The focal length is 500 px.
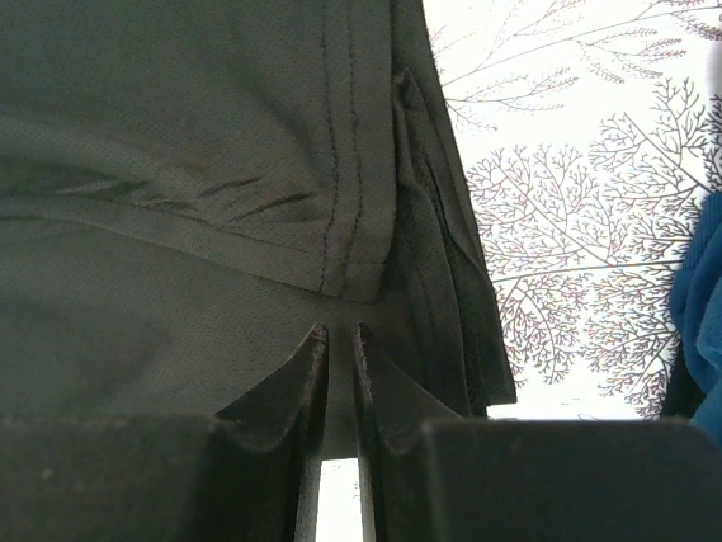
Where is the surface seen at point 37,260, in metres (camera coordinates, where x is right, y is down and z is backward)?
(-0.117, -0.004, -0.175)

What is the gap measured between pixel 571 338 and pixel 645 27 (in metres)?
0.091

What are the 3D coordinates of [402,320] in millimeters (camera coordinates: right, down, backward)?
(14, 16, -165)

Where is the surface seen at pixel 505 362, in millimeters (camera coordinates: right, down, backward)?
(48, 30, -166)

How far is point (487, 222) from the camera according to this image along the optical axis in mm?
154

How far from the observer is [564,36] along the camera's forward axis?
0.443 feet

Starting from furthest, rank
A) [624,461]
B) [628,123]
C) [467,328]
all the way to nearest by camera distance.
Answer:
1. [467,328]
2. [628,123]
3. [624,461]

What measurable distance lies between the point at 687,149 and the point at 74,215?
0.190 m

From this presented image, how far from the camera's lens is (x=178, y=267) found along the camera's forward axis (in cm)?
16.9

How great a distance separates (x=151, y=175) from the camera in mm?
156

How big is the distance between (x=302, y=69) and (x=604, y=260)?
0.107 meters

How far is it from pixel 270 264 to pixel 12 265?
100 millimetres

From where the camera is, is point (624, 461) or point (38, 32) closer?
point (624, 461)

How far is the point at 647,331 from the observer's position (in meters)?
0.158

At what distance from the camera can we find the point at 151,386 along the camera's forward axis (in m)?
0.186

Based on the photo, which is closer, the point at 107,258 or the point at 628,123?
the point at 628,123

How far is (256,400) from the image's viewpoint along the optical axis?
88 mm

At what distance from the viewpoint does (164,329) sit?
0.580 feet

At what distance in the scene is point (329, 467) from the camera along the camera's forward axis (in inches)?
7.54

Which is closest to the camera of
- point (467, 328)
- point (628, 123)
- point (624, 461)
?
point (624, 461)

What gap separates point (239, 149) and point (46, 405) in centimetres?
13.5

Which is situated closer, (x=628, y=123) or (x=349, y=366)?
(x=628, y=123)

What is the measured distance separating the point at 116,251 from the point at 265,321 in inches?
2.28
